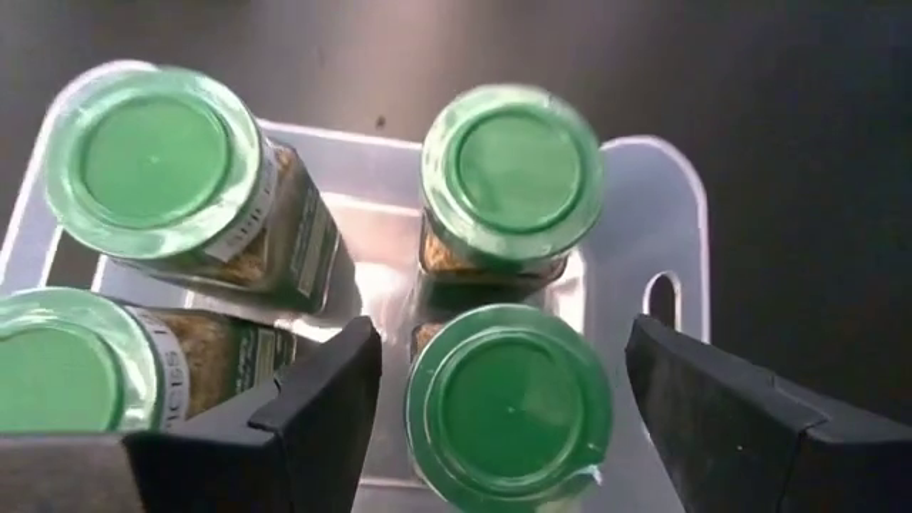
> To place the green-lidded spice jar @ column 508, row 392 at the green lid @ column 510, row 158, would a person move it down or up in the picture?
Up
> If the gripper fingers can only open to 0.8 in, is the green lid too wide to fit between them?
Yep
